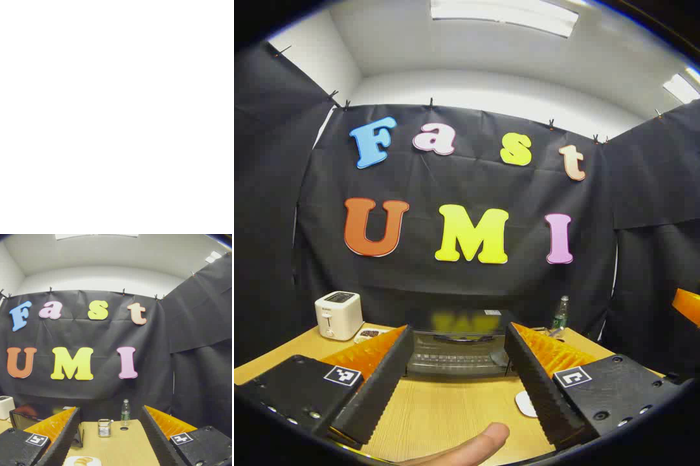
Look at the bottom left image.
Operator: What distance separates the spot at pixel (19, 370) from the spot at pixel (159, 319) in cm? A rough figure will do.
Robot: 148 centimetres.
Operator: quick q: the spot at pixel (159, 319) under 60 centimetres from the cam?
Robot: No.
Operator: For this image, determine the depth of the spot at pixel (144, 325). I need it in cm. A rough figure will do.
Robot: 119 centimetres.
Operator: What's the 3D distance the spot at pixel (113, 346) to the spot at pixel (166, 370) in cm? A rough figure will do.
Robot: 53 centimetres.
Operator: Could you estimate how far the spot at pixel (113, 346) is from the camera in cm? A rough figure will do.
Robot: 110 centimetres.
Operator: Depth reading at the spot at pixel (88, 379) in cm? A rough figure will do.
Robot: 97 centimetres.
